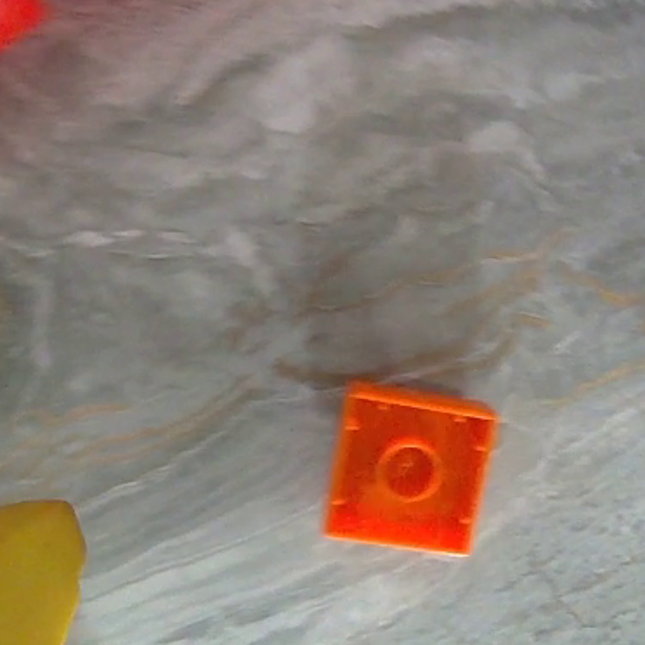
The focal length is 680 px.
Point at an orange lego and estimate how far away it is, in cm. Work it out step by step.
Position in the image: (413, 449)
Edge pixels: (398, 544), (424, 394)
Span in pixels = sqrt((424 - 398)^2 + (544 - 394)^2) = 152 px
Actual span: about 3.2 cm
Distance = focal length * actual span / span in pixels = 680 * 3.2 / 152 = 14.3 cm
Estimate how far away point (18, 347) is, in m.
0.145
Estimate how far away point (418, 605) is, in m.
0.158
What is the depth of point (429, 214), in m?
0.150
